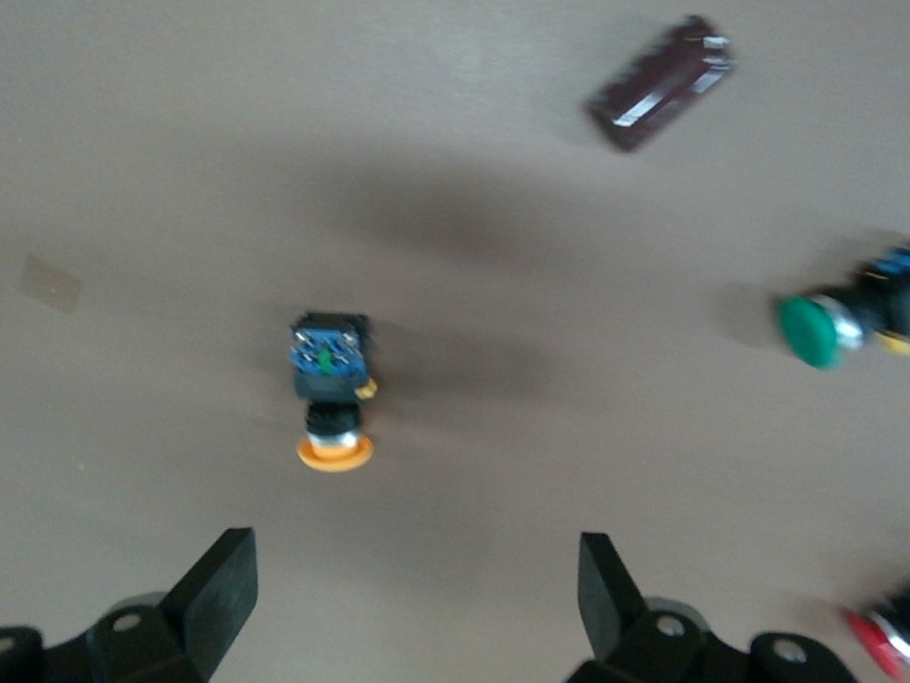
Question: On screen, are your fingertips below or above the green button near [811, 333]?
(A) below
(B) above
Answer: A

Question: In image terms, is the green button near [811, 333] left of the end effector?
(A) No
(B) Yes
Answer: A

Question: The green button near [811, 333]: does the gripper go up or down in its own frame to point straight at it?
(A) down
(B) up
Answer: B

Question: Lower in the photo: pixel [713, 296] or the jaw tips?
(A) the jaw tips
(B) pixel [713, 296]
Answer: A

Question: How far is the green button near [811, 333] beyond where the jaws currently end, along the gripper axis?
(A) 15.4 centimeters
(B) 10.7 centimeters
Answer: B

